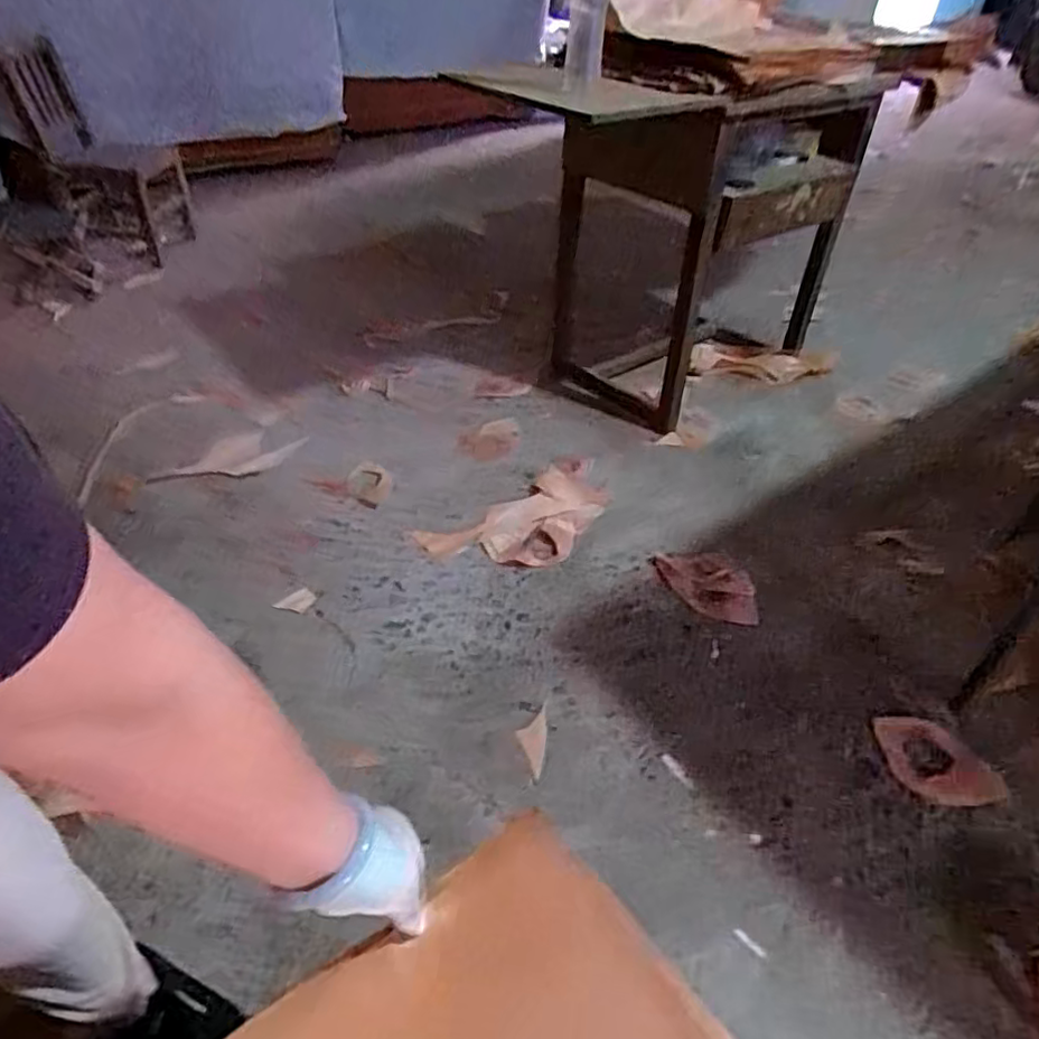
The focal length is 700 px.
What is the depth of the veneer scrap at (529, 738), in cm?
104.0
